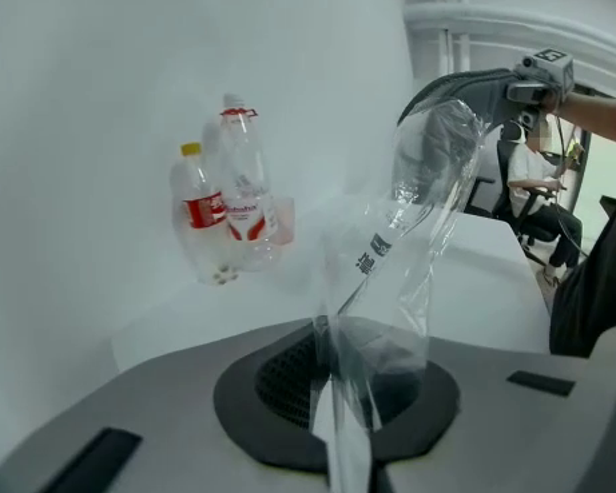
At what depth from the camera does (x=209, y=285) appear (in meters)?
0.37

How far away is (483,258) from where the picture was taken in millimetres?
348

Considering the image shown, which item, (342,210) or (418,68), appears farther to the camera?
(418,68)

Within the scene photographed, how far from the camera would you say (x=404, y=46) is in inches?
39.74

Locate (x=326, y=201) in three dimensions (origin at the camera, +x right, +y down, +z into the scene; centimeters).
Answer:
(6.4, -15.7, 67.8)

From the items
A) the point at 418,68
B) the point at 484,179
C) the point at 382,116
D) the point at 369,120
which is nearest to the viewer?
the point at 369,120

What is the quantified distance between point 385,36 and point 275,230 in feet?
4.09

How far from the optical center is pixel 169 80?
0.659 feet

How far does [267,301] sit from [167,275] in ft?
0.57

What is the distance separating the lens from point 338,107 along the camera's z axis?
56.3 centimetres

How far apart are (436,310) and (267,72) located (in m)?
0.54

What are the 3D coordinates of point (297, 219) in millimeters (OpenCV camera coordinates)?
(-32, -77, 579)

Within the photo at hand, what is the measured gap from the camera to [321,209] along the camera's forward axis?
0.64 m

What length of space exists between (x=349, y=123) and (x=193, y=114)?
581mm

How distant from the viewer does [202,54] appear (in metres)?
0.21

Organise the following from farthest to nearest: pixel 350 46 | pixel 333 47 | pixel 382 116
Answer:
pixel 382 116
pixel 350 46
pixel 333 47

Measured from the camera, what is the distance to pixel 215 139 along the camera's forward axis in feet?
0.97

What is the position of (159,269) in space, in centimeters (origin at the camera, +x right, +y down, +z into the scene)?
(-24.0, 4.2, 29.5)

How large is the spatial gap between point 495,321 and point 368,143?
87.0 centimetres

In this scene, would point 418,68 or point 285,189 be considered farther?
point 418,68

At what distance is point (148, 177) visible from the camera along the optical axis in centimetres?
23.8

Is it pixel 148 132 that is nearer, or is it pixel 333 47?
pixel 148 132

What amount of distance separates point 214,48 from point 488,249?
0.69m
